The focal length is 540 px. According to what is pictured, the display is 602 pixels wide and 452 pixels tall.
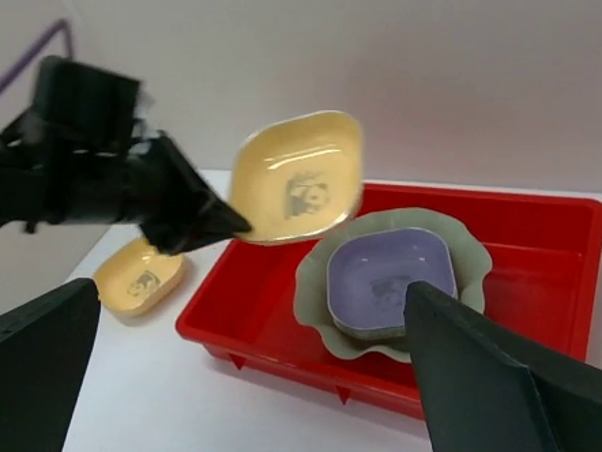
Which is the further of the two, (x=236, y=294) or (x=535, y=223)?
(x=236, y=294)

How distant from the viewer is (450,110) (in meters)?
0.72

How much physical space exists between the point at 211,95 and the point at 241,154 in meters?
0.36

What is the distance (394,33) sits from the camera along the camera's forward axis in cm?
67.0

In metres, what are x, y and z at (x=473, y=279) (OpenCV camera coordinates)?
(0.186, 0.058, 0.592)

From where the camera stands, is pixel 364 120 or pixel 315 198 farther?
pixel 364 120

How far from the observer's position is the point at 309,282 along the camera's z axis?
0.66 m

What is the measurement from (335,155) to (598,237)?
289mm

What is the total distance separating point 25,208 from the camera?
34.1cm

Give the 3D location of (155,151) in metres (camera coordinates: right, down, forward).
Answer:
(-0.126, -0.064, 0.457)

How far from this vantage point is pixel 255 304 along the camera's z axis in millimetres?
736

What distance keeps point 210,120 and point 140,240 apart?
241 mm

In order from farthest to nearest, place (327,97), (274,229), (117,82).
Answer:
(327,97) → (274,229) → (117,82)

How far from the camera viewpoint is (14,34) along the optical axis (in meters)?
0.79

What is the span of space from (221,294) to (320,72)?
0.34 metres

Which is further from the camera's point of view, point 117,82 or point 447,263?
point 447,263

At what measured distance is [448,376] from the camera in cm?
11.5

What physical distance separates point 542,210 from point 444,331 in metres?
0.57

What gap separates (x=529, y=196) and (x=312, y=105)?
1.103 ft

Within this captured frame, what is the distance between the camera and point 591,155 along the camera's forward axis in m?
0.68

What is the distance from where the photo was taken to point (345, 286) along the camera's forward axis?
0.66 meters

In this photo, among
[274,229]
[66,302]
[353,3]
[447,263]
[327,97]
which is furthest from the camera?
[327,97]

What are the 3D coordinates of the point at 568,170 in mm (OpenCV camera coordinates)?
(346, -72, 711)
